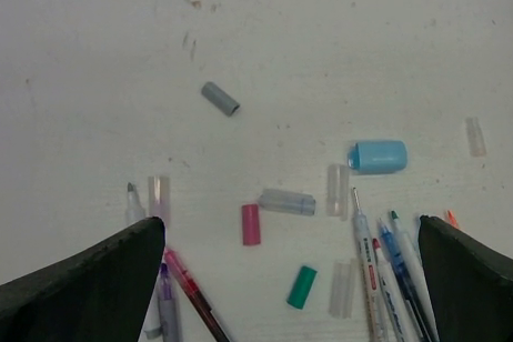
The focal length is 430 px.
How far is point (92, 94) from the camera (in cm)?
33.2
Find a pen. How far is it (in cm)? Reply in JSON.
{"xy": [214, 325], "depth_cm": 30.6}
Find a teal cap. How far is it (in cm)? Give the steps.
Location: (305, 277)
Edges: (293, 307), (309, 268)
Size in the image = √((309 - 293)² + (307 - 268)²) = 42 px
Physical size ≈ 3.0 cm
Depth = focal length · physical size / size in the image = 430 · 3.0 / 42 = 30.7 cm
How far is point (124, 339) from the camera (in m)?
0.114
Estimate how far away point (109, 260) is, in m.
0.106
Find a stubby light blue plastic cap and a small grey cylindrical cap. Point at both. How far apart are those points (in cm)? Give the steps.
Stubby light blue plastic cap: at (384, 157), depth ≈ 34.1 cm
Small grey cylindrical cap: at (211, 92), depth ≈ 34.0 cm
Difference in the image plane ≈ 14.5 cm
Depth difference = 34.1 - 34.0 = 0.1 cm
Total distance = √(difference in the image plane² + depth difference²) = √(14.5² + 0.1²) = 14.5 cm
